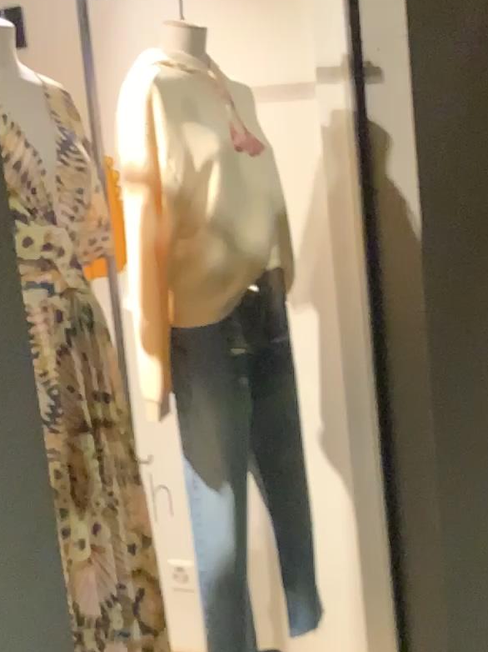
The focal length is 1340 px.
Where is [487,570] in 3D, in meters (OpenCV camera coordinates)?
(0.62, 0.62, 3.36)

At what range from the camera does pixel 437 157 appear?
125 inches

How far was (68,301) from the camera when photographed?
2.57 meters

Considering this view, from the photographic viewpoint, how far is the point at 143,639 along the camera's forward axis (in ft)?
8.61

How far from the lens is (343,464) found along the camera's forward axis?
10.9 ft

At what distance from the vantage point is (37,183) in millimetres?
2506

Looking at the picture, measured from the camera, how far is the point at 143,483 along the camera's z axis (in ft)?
9.01

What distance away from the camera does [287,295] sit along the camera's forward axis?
3.25 m

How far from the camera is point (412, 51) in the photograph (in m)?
3.06

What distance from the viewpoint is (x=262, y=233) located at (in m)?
2.88
